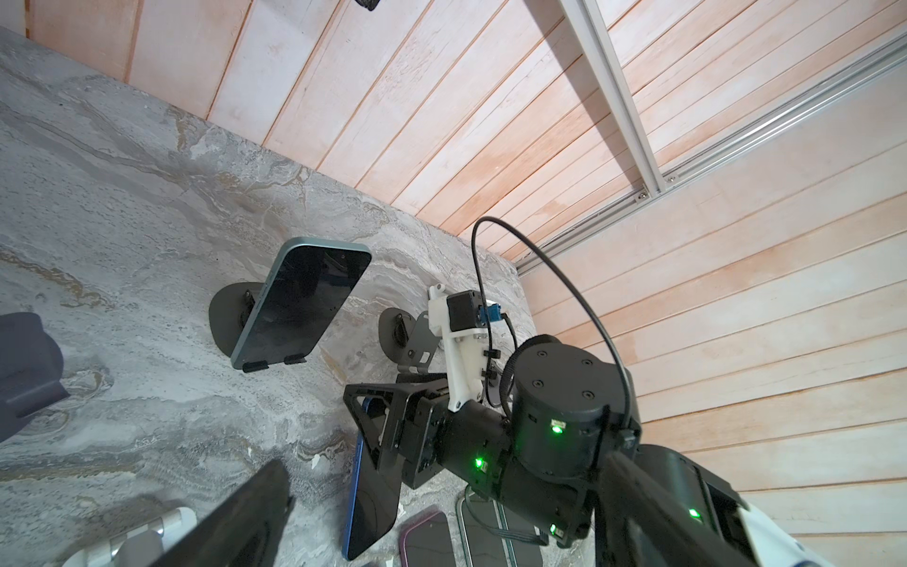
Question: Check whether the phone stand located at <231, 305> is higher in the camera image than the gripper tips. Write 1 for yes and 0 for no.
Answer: 1

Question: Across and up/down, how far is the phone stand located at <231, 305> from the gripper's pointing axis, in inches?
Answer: 8.2 inches left and 2.6 inches down

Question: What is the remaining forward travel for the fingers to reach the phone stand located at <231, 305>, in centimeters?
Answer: ~22.0 centimeters

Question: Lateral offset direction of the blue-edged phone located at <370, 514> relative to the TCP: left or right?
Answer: left

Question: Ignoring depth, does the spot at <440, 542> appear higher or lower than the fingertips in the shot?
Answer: lower

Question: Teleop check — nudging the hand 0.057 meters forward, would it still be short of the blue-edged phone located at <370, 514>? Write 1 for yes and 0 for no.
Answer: 1

